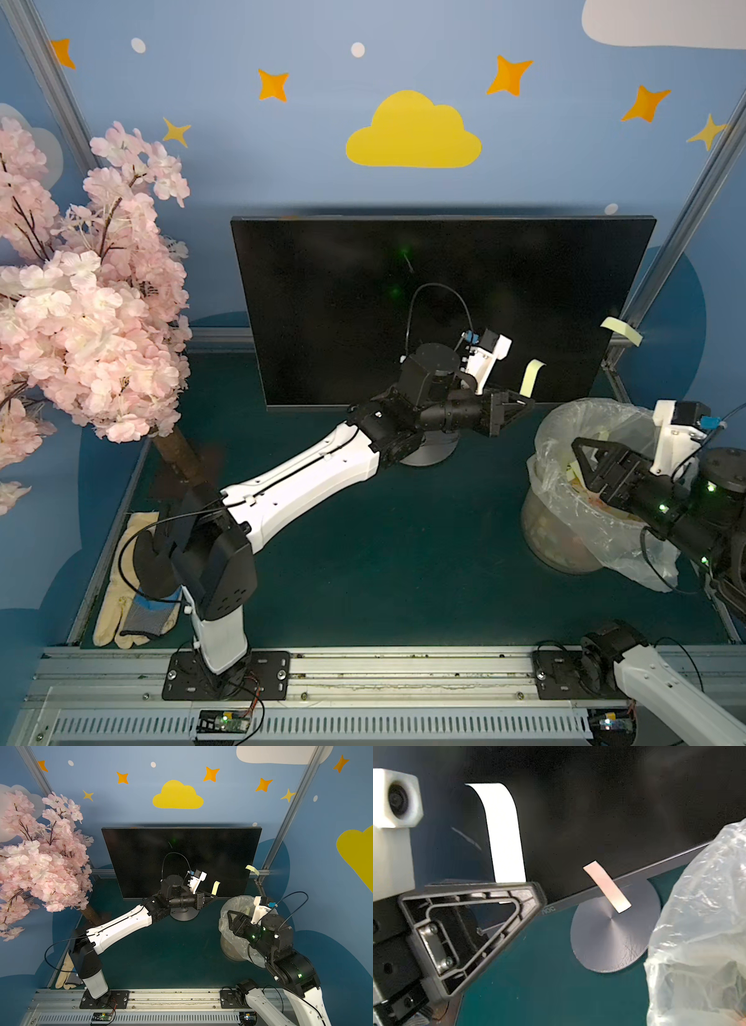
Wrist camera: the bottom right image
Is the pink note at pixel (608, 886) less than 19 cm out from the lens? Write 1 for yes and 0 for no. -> 0
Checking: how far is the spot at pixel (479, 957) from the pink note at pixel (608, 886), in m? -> 0.209 m
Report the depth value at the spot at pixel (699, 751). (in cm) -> 24.8 cm
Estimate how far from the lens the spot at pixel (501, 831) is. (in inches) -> 7.6 in
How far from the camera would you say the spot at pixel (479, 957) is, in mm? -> 190 mm
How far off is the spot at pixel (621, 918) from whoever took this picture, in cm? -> 56.0 cm
